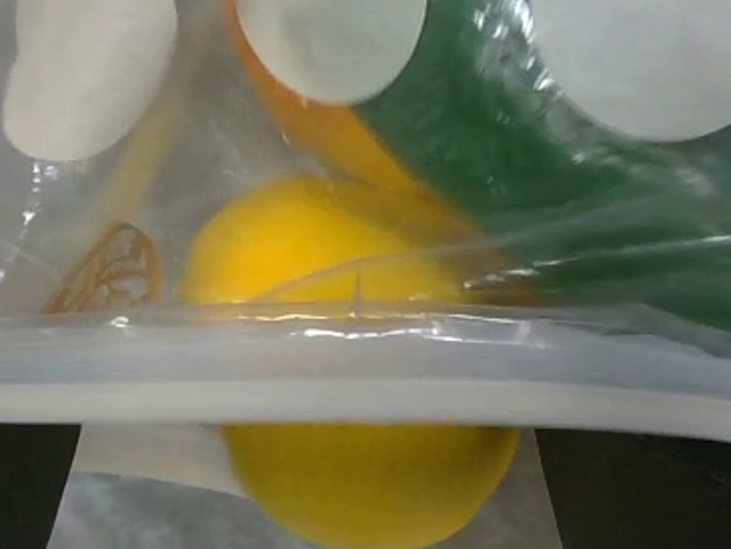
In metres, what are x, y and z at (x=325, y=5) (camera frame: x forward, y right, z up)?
(0.104, -0.005, 0.036)

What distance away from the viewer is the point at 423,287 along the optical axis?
0.108 m

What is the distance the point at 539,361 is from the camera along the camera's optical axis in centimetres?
8.8

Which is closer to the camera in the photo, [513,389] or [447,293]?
[513,389]

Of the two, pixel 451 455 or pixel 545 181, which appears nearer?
pixel 545 181

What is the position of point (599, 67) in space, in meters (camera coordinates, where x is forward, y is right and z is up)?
(0.094, 0.028, 0.025)

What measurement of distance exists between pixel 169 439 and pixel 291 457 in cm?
8.3

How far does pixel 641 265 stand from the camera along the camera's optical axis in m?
0.102

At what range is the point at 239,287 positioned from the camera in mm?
114

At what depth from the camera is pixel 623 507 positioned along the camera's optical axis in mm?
105

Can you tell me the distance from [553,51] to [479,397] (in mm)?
43

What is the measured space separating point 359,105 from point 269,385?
4.0 cm

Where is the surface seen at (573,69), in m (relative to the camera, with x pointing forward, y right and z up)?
(0.095, 0.025, 0.025)

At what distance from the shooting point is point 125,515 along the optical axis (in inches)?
7.91

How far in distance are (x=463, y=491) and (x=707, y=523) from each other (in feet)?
0.161

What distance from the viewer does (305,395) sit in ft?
0.289

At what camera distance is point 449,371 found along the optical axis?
0.287ft

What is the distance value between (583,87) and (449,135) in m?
0.018

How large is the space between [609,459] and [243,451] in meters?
0.055

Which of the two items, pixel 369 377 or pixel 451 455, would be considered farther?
pixel 451 455

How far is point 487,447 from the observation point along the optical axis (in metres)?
0.126
